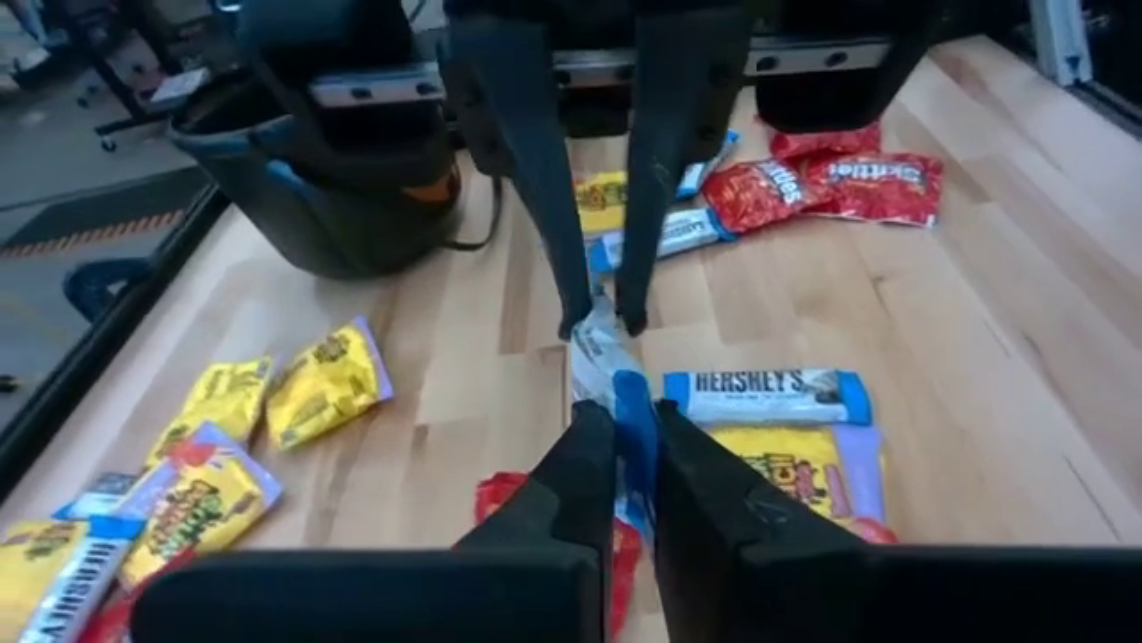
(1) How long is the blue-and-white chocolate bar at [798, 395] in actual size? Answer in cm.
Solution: 9.2 centimetres
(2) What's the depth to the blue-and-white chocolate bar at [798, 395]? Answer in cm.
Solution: 27.1 centimetres
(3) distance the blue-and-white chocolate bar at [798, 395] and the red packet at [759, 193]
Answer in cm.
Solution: 16.6 centimetres
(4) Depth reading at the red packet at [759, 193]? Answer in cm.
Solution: 38.4 centimetres
